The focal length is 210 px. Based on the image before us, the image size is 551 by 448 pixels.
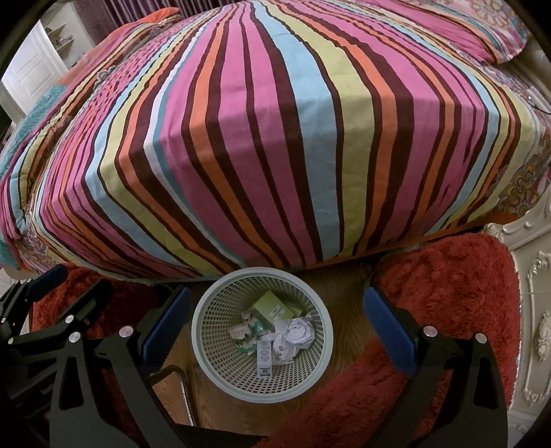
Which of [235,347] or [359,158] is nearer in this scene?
[359,158]

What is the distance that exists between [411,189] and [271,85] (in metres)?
0.20

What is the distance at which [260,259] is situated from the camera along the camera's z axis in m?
0.37

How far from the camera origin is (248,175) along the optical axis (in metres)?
0.20

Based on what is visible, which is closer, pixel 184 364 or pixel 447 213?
pixel 447 213

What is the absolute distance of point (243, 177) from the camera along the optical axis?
20.0 centimetres

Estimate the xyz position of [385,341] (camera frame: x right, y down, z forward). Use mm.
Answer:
(51, 54, 80)

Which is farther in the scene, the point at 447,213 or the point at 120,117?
the point at 447,213

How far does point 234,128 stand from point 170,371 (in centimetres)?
60.0

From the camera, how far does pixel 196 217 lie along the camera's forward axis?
0.24 metres

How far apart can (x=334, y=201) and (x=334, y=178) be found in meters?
0.04

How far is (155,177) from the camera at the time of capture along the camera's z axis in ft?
0.61

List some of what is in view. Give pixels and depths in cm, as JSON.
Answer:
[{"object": "paper", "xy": [298, 333], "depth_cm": 36.6}, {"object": "carton", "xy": [264, 358], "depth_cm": 35.7}, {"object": "green box", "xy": [272, 308], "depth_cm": 43.0}]

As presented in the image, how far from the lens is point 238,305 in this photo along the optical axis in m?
0.45

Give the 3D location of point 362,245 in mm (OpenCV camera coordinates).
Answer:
(153, 35, 363)

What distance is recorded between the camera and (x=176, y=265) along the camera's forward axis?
1.173 ft

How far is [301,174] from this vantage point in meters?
0.20

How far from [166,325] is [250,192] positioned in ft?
0.53
